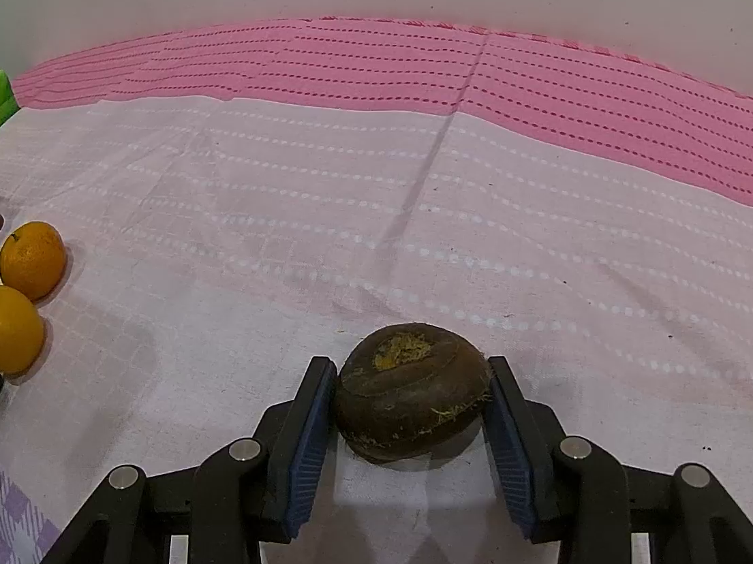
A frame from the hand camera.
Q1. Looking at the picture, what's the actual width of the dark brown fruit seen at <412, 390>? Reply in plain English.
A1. Side to side, the width of the dark brown fruit seen at <412, 390> is about 41mm.

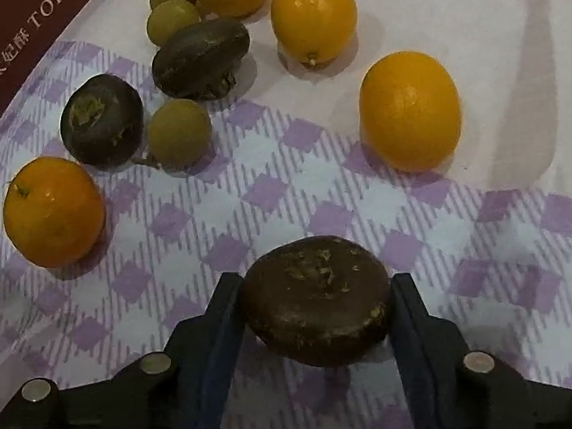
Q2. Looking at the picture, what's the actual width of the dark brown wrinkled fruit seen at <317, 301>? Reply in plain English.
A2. Side to side, the width of the dark brown wrinkled fruit seen at <317, 301> is about 39mm.

